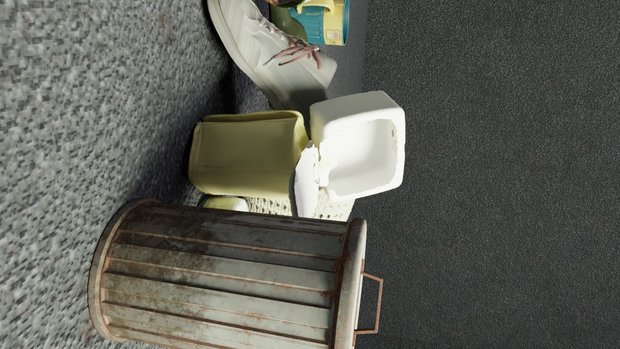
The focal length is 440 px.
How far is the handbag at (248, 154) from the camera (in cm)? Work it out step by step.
Opposite edges: (191, 146), (306, 146)
Physical size ≈ 12.9 cm
Size in the image = 306 - 191 = 115 px
Distance from the camera = focal length × physical size / size in the image = 440 × 12.9 / 115 = 49.4 cm
